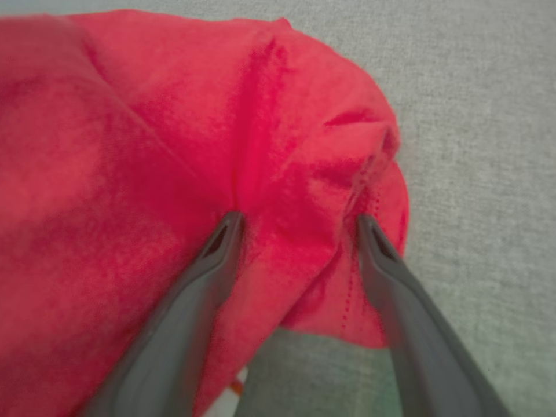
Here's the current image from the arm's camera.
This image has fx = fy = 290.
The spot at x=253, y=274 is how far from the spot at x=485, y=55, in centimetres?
14.0 cm
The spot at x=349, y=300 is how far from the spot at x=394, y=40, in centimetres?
12.4 cm
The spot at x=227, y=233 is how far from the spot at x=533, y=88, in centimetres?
13.8 cm
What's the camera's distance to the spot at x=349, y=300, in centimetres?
9.1 cm
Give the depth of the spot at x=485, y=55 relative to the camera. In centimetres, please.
11.9 cm
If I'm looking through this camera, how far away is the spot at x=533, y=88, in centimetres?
10.8 cm
